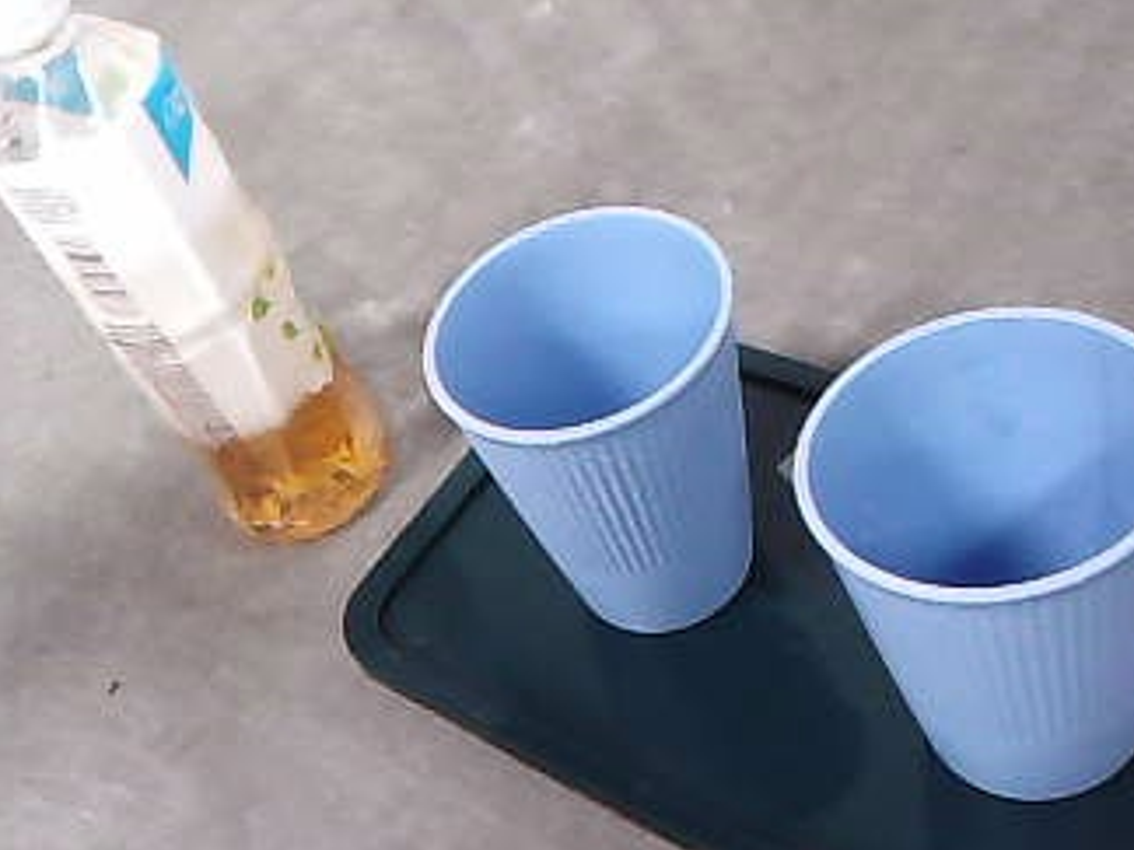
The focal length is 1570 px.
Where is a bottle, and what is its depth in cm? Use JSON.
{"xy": [92, 141], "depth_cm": 42.7}
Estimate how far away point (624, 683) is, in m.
0.466
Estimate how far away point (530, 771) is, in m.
0.463
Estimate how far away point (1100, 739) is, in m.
0.381
